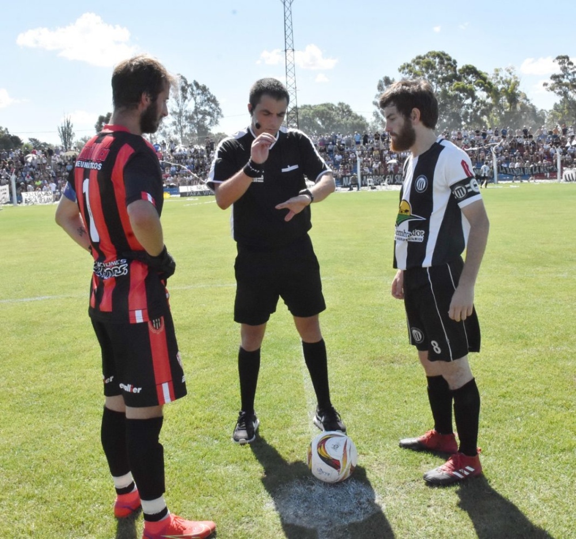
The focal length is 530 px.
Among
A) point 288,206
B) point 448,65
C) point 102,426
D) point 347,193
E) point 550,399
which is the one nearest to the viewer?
point 102,426

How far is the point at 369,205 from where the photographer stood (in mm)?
23141

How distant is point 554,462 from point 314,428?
1.55 metres

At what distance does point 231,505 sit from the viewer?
2996 millimetres

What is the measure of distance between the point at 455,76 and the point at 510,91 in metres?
7.81

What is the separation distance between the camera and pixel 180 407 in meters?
4.25

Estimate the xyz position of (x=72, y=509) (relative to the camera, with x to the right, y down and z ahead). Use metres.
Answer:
(-1.21, 1.35, 3.00)

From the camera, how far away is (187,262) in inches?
432

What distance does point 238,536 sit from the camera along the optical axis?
9.00ft

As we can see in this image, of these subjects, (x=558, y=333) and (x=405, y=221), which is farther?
(x=558, y=333)

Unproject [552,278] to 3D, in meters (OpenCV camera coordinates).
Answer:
(4.06, 0.14, 8.17)

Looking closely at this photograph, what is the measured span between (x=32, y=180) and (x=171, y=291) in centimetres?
4191

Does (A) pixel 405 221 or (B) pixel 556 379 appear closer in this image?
(A) pixel 405 221

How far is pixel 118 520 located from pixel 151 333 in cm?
119

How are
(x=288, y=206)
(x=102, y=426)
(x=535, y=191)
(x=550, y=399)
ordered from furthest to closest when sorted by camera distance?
(x=535, y=191) > (x=550, y=399) > (x=288, y=206) > (x=102, y=426)

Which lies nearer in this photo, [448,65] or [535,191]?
[535,191]

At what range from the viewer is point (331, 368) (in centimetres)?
496

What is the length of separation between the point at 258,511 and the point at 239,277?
1574 mm

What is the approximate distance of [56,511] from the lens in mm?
2971

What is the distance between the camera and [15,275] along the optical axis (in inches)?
410

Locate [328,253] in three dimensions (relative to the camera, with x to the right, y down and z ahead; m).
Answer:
(0.85, -0.33, 11.27)

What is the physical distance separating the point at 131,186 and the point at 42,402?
9.51 ft

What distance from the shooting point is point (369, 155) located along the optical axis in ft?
147
